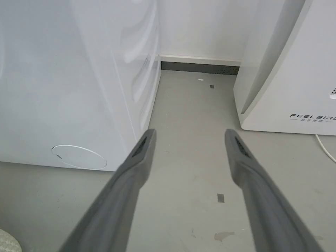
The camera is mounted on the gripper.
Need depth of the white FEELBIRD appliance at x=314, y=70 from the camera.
0.329 m or so.
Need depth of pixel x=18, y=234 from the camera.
0.389 m or so.
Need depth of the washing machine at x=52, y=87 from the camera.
0.245 m or so.
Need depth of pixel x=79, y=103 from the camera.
0.263 m or so.
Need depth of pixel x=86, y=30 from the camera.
0.188 m or so.
